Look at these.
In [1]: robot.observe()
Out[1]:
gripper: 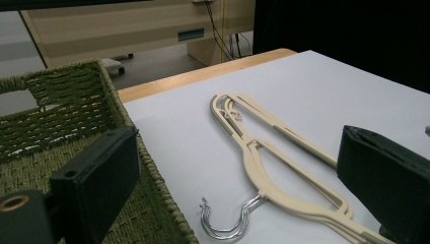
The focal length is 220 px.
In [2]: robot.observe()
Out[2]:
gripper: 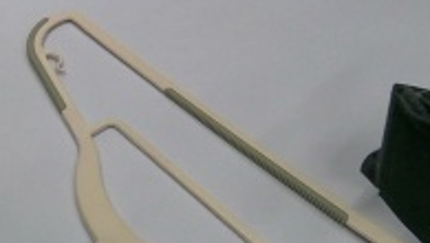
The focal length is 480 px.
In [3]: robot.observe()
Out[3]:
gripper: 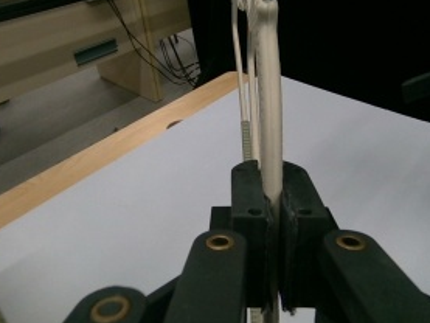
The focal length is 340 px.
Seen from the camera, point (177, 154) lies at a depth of 53.6 centimetres.
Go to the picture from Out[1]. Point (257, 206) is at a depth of 26.9 centimetres.
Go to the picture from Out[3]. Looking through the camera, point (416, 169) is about 46.7 centimetres away.
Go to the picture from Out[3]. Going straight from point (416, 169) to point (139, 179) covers 40.2 centimetres.
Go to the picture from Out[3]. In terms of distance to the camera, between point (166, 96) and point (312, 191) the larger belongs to point (166, 96).
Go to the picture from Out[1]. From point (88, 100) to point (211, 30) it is 148.5 centimetres.
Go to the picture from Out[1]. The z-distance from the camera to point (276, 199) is 27.2 centimetres.
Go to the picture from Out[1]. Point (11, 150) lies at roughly 30.4 centimetres from the camera.
